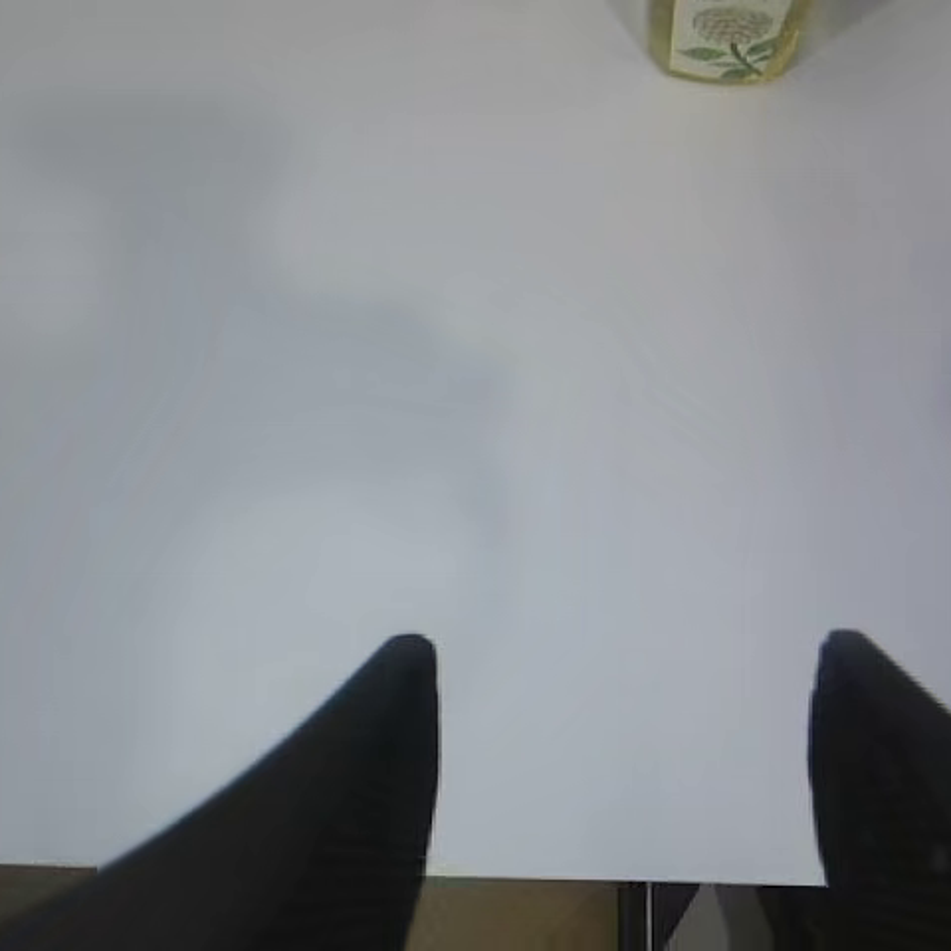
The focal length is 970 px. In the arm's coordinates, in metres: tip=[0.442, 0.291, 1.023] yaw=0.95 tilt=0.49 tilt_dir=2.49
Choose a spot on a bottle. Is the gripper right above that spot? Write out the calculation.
Bottle: at (712, 40)
Spot straight below the gripper: (602, 606)
Gap right in the image ≈ 0.040 m
Gap up in the image ≈ 0.211 m
Image right, in the arm's axes = (cos(yaw), sin(yaw)) = (cos(0.95), sin(0.95)) = (0.582, 0.813)
Image up, in the arm's axes = (-sin(yaw), cos(yaw)) = (-0.813, 0.582)
Move = gap right × image right + gap up × image up = 0.040 × (0.582, 0.813) + 0.211 × (-0.813, 0.582) = (-0.148, 0.155) m
New position = tip + move = (0.442, 0.291) + (-0.148, 0.155) = (0.294, 0.446) m
Distance to move = √((-0.148)² + 0.155²) = 0.214 m
Lined up (within 0.02 m)? 0.214 ≥ 0.02, so no
